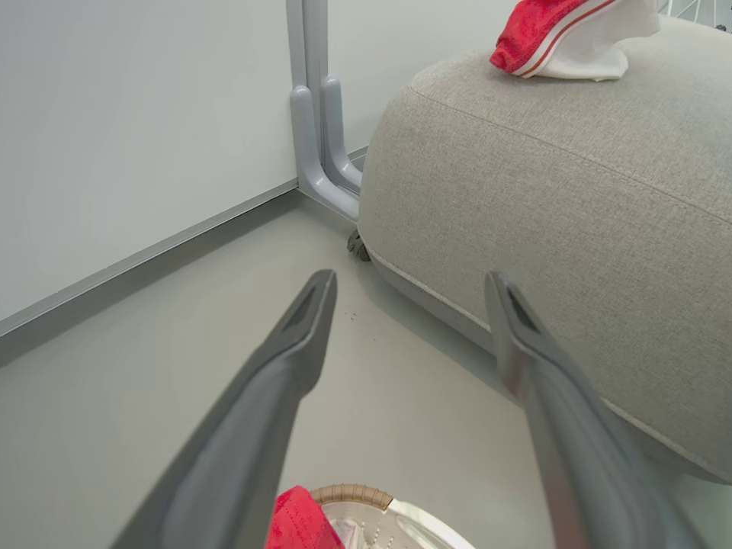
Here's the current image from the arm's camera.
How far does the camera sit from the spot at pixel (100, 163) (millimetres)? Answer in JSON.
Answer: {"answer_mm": 448}
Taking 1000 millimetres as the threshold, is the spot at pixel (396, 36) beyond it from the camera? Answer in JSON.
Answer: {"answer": false}
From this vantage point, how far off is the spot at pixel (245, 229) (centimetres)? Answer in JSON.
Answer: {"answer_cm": 69.5}
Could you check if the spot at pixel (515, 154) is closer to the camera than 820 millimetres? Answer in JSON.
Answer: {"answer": true}
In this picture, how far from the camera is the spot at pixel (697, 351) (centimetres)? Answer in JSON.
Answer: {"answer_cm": 28.3}
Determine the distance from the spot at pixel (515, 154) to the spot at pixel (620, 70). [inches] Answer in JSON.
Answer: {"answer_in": 6.2}
